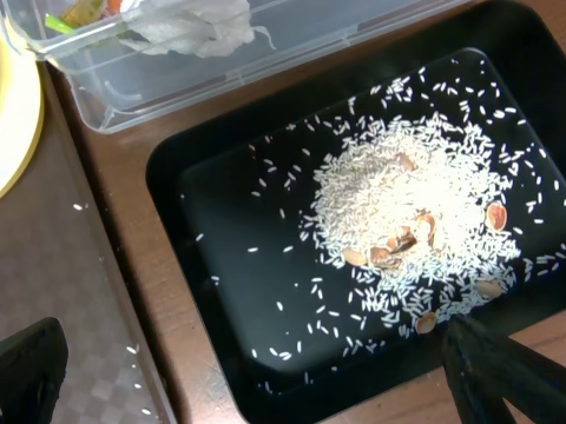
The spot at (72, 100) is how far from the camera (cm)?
Roughly 27.2 cm from the viewpoint.

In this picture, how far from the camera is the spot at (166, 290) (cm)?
Maybe 25.5 cm.

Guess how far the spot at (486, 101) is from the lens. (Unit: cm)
The camera is 28.7 cm from the spot at (486, 101).

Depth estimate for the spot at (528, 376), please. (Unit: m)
0.069 m, roughly.

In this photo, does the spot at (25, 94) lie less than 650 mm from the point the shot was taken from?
Yes

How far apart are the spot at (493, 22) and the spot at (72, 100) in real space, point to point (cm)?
I'd say 30.5 cm.

